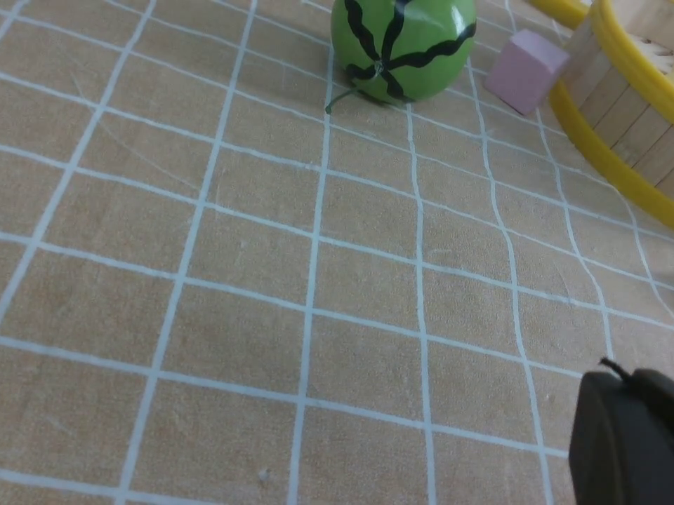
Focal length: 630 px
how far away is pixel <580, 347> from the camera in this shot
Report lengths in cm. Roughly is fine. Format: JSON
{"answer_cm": 29}
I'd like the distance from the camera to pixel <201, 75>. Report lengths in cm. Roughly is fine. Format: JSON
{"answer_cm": 31}
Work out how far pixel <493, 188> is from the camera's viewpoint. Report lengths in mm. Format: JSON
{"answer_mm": 342}
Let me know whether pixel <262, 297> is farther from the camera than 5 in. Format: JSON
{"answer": true}
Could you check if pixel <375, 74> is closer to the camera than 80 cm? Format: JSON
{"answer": true}
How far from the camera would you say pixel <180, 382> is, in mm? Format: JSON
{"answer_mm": 205}
